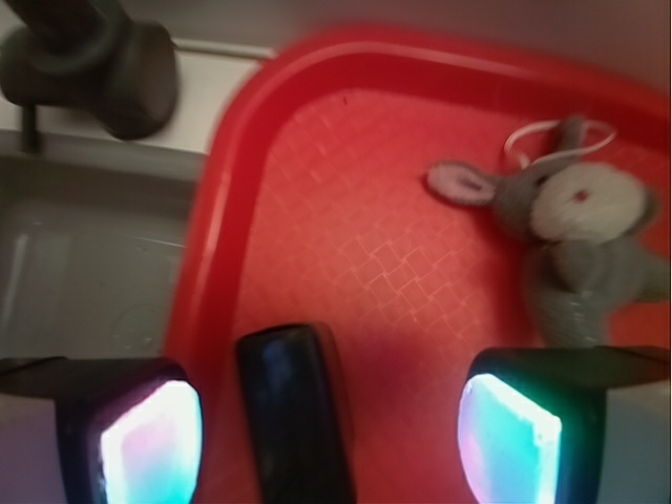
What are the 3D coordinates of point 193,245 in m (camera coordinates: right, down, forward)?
(-0.042, -0.004, 0.114)

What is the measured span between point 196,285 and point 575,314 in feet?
0.38

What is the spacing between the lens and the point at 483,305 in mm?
125

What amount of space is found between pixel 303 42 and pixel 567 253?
11.1cm

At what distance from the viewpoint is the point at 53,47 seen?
9.9 centimetres

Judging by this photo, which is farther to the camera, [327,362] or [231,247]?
[231,247]

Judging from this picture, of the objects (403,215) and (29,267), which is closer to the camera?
(403,215)

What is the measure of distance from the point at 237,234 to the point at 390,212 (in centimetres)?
5.6

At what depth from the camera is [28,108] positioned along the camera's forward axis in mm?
126

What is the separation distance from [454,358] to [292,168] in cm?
9.2

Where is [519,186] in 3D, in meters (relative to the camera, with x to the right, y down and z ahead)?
(0.065, -0.023, 0.110)

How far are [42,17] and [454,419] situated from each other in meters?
0.18

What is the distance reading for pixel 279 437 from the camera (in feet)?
0.27

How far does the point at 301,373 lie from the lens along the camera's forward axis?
82 mm

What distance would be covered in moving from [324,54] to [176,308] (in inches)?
4.01

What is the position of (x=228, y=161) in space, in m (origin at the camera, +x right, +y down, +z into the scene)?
(-0.031, -0.032, 0.116)

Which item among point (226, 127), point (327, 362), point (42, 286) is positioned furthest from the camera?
point (42, 286)

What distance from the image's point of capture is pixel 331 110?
0.13 m

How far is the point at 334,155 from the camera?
0.13 meters

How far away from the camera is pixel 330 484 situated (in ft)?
0.26

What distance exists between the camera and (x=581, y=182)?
94 mm

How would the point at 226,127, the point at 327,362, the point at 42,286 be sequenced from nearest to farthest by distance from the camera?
1. the point at 327,362
2. the point at 226,127
3. the point at 42,286
